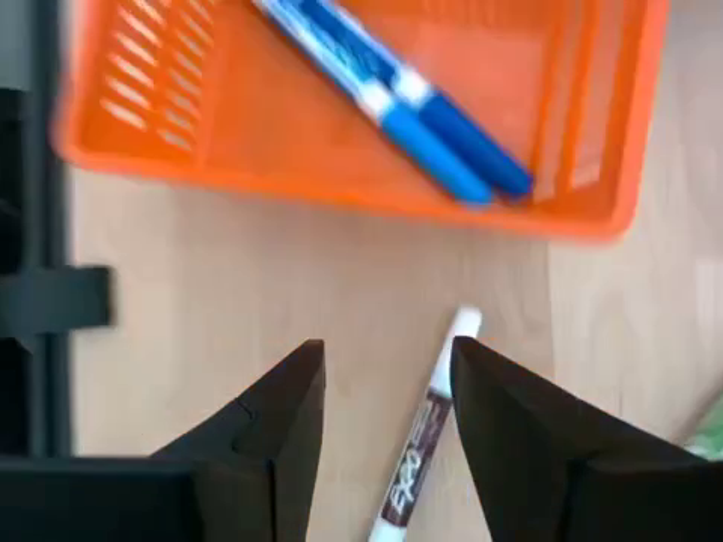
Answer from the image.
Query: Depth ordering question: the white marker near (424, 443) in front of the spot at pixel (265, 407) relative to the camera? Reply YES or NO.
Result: NO
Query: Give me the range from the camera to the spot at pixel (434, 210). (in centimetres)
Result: ~13.0 cm
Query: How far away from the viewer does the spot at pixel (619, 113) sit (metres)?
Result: ~0.127 m
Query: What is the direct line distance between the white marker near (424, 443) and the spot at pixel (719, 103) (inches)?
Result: ~6.2 in
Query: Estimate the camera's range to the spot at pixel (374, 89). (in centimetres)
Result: ~17.1 cm
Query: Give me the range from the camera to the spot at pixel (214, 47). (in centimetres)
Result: ~18.8 cm
